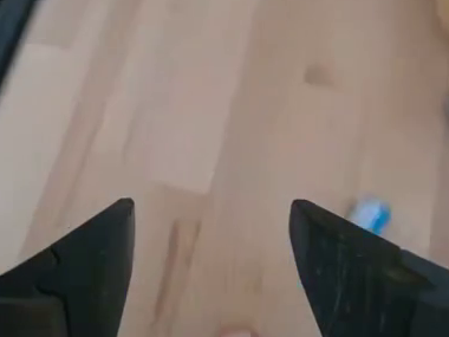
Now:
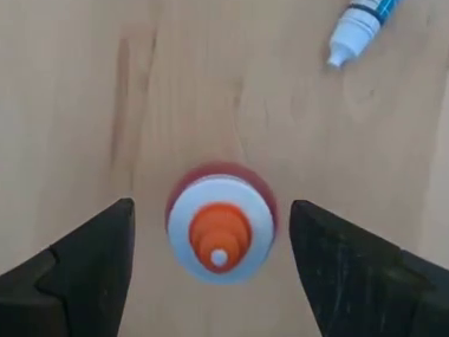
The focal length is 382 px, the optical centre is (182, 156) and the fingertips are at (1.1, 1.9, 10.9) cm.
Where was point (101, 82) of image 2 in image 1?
[155, 254]
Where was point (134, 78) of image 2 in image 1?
[180, 255]
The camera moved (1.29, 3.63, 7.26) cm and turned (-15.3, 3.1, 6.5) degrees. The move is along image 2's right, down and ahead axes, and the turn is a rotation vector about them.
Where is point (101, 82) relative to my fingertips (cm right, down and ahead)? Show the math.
Same point in image 1: (155, 254)
Lens distortion: small
Without the rotation = (155, 254) rotated by (15.3, -3.1, -6.5) degrees = (141, 154)
Shift in y = 154 - 82 = 72 px
Pixels from centre = 154 - 156 = -2 px
Depth = (focal length × move down - pixels from centre × move ahead) / shift = (382 × 3.63 - (-2) × 7.26) / 72 = (1386.66 - (-14.52)) / 72 = 1401.18 / 72 = 19.5 cm
Right of the camera = (x - centre x) × depth / focal length = (101 - 182) × 19.5 / 382 = -4.1 cm
Down from the camera = (y - centre y) × depth / focal length = (82 - 156) × 19.5 / 382 = -3.8 cm
Offset = (right, down, depth) - fingertips = (-4.1, -3.8, 19.5) - (1.1, 1.9, 10.9) = (-5.2, -5.7, 8.6) cm
Between the fingers? no
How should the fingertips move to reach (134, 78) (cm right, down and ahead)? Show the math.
Same point in image 1: (180, 255)
Lens distortion: small
Without the rotation = (180, 255) rotated by (15.3, -3.1, -6.5) degrees = (165, 152)
Shift in y = 152 - 78 = 74 px
Pixels from centre = 152 - 156 = -4 px
Depth = (focal length × move down - pixels from centre × move ahead) / shift = (382 × 3.63 - (-4) × 7.26) / 74 = (1386.66 - (-29.04)) / 74 = 1415.7 / 74 = 19.1 cm
Right of the camera = (x - centre x) × depth / focal length = (134 - 182) × 19.1 / 382 = -2.4 cm
Down from the camera = (y - centre y) × depth / focal length = (78 - 156) × 19.1 / 382 = -3.9 cm
Offset = (right, down, depth) - fingertips = (-2.4, -3.9, 19.1) - (1.1, 1.9, 10.9) = (-3.5, -5.8, 8.2) cm
Between the fingers? no
